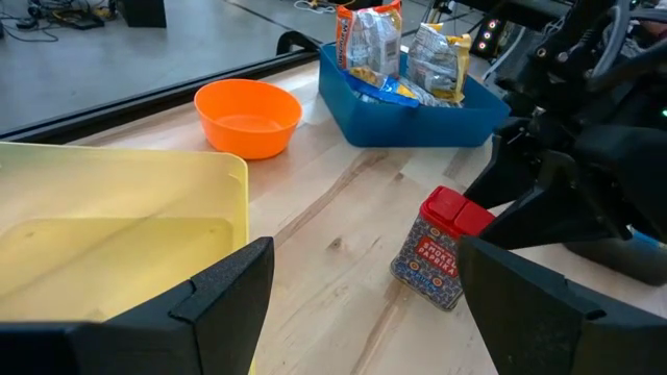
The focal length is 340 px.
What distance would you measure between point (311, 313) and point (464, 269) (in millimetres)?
182

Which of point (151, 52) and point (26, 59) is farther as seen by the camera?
point (151, 52)

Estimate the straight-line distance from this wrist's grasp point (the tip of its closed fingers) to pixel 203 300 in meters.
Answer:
0.057

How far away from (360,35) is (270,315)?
0.404 metres

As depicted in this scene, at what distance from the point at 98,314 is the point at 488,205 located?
0.309 m

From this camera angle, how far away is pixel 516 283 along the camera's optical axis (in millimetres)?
76

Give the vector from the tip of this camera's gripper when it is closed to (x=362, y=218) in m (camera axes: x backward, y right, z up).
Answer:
(-0.240, 0.016, -0.009)

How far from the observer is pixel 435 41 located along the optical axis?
49.8cm

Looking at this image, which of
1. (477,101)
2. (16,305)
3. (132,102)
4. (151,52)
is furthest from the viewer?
(151,52)

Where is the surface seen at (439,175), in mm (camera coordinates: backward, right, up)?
(-441, 134, 20)

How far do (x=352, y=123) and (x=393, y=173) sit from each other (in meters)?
0.082

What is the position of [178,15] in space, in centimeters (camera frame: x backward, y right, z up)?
(-306.0, -144.3, 160.7)

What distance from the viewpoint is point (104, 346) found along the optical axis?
3.9 cm

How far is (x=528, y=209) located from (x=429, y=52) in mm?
375

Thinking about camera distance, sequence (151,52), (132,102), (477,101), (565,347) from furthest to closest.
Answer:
(151,52), (477,101), (132,102), (565,347)

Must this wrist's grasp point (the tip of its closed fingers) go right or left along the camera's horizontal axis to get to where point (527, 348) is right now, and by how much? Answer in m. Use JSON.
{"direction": "right", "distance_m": 0.032}

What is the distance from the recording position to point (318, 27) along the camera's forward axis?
3618 millimetres

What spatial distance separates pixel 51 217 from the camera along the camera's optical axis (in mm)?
269

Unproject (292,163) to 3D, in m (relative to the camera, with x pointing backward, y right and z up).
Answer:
(-0.392, -0.051, 0.032)

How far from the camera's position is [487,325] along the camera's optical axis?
8.9 centimetres

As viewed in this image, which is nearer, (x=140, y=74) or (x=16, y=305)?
(x=16, y=305)

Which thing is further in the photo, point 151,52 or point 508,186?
point 151,52

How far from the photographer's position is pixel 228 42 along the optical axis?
2.834 meters

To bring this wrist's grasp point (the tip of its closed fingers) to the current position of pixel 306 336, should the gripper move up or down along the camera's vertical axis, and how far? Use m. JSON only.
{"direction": "down", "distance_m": 0.087}

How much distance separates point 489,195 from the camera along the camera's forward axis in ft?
0.957

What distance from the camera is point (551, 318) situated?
66 millimetres

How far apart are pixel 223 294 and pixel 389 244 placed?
27.3 centimetres
